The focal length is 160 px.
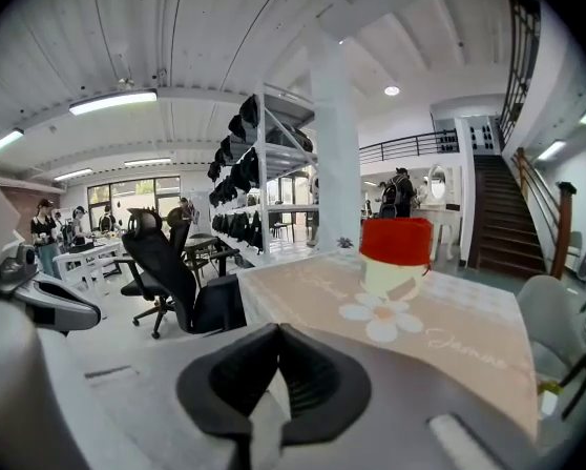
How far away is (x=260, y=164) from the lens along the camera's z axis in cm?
94.0

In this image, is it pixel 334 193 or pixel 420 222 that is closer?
pixel 420 222

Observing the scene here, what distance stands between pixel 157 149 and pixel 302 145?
11.922 ft

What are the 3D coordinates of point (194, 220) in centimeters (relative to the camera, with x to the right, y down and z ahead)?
(-276.0, -45.0, 399.8)

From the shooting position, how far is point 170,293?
2.035 ft

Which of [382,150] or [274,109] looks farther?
[382,150]

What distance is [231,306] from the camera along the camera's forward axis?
69.5 centimetres

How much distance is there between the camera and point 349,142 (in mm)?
1030

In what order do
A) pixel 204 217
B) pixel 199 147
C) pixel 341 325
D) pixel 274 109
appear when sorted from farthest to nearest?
pixel 204 217, pixel 199 147, pixel 274 109, pixel 341 325

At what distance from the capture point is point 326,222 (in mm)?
1164

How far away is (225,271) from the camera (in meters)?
1.18

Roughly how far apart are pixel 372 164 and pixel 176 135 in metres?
6.20

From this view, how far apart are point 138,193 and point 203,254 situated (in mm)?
3459

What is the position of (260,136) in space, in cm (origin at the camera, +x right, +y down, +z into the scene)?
(-19.3, -62.9, 91.0)

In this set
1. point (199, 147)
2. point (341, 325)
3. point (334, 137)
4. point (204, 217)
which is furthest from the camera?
point (204, 217)

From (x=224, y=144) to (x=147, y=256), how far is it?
4.415 feet

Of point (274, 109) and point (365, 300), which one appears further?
point (274, 109)

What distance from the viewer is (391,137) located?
4.77 meters

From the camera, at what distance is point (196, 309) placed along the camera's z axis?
2.624ft

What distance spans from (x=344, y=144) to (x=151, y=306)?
2496mm

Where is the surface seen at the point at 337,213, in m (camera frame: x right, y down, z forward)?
(0.307, -0.146, 1.076)

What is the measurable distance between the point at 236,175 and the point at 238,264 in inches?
61.26

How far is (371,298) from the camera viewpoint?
37.0 centimetres
